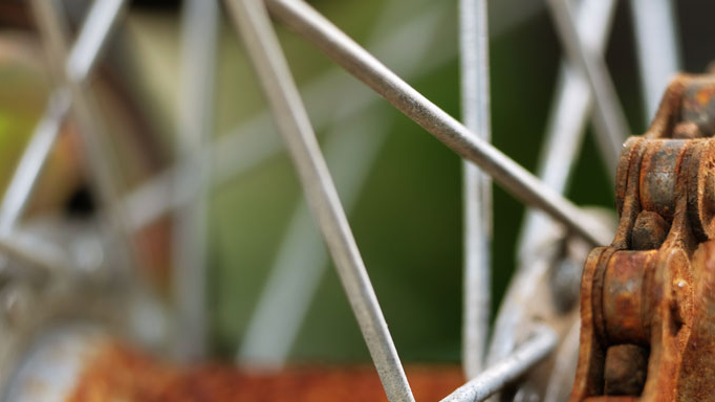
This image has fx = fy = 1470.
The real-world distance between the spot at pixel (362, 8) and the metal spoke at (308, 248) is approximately 3.3 cm.
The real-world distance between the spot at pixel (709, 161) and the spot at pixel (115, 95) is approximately 7.9 cm.
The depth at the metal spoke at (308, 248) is 17.3 cm.
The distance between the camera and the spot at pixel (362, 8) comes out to 18.4 cm.
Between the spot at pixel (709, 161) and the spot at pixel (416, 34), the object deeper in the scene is the spot at pixel (416, 34).
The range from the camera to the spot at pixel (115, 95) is 15.3 cm.
